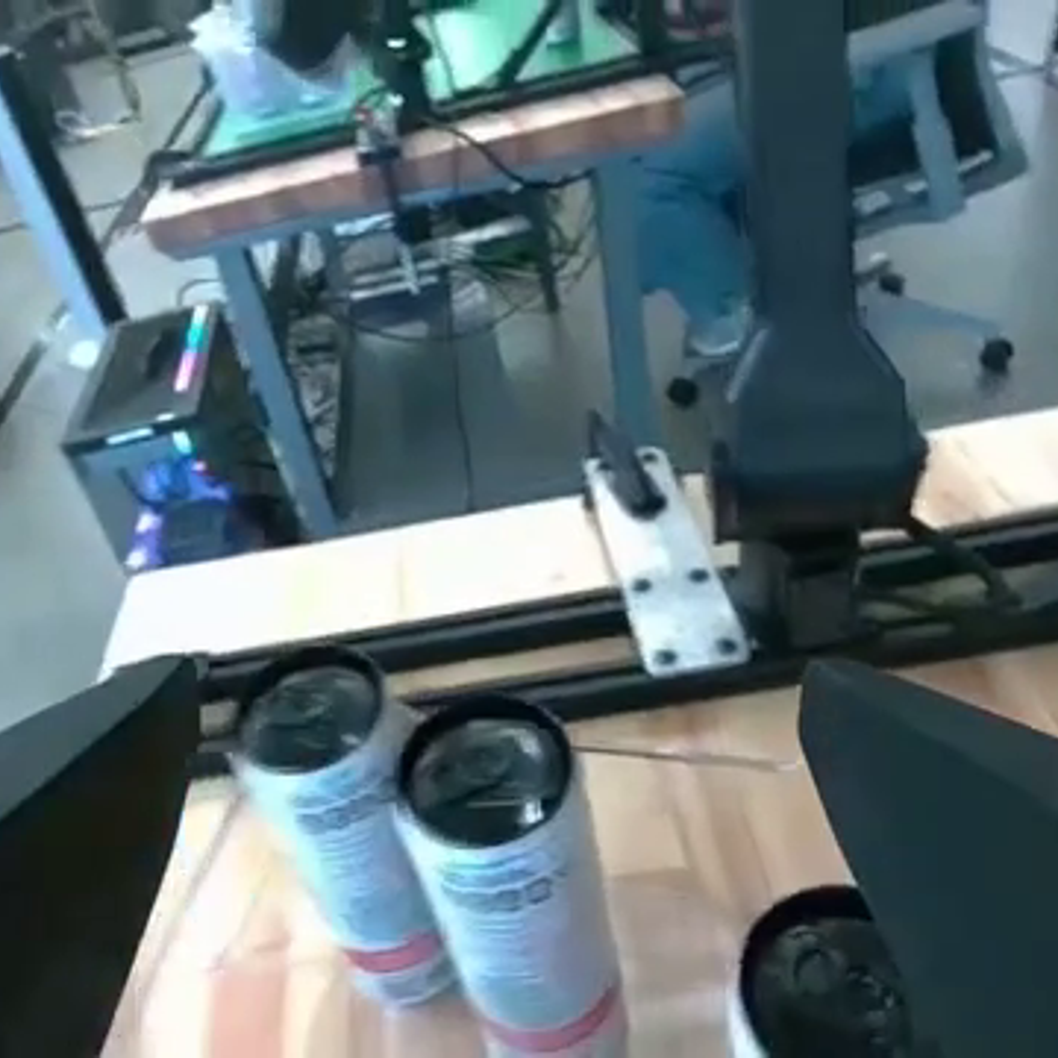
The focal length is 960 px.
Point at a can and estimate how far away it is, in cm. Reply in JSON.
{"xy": [489, 780], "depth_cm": 27.3}
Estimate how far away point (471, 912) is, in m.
0.28
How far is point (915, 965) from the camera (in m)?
0.09
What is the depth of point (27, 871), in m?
0.07
